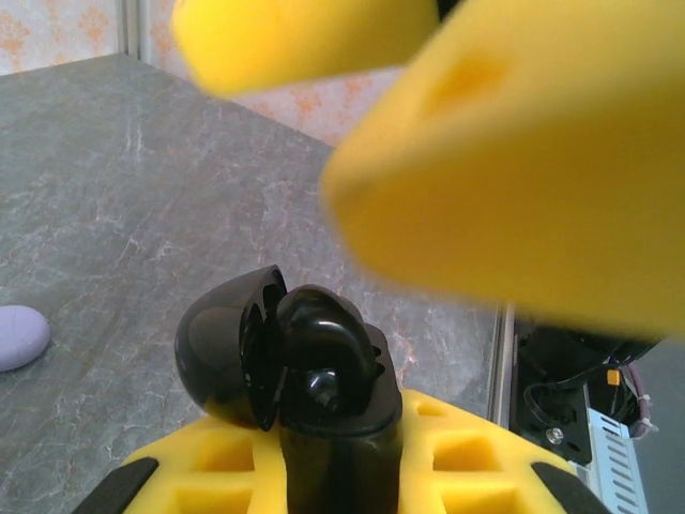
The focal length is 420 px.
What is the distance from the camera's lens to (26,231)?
0.374 meters

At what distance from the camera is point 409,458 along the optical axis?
0.061 meters

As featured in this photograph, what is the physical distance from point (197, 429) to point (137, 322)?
0.994ft

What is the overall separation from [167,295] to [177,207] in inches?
5.03

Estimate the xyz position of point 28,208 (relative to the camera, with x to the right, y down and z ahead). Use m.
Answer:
(-0.293, -0.047, 0.395)

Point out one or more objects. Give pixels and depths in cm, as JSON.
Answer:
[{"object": "black charging case", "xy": [321, 364], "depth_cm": 6.8}]

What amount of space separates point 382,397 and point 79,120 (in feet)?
1.970

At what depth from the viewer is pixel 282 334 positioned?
70 millimetres

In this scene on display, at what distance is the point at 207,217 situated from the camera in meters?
0.457

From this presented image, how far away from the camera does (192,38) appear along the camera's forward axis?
0.075 meters

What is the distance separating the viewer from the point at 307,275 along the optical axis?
43.2 cm

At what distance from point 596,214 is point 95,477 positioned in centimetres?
30.6

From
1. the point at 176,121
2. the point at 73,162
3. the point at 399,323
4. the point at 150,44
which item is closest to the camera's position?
the point at 399,323

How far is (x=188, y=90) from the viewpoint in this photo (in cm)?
67.9

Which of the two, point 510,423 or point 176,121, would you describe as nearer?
point 510,423

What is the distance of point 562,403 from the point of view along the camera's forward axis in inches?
15.43

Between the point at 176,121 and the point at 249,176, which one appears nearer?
the point at 249,176

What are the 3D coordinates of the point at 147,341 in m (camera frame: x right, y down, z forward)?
(-0.149, 0.065, 0.327)
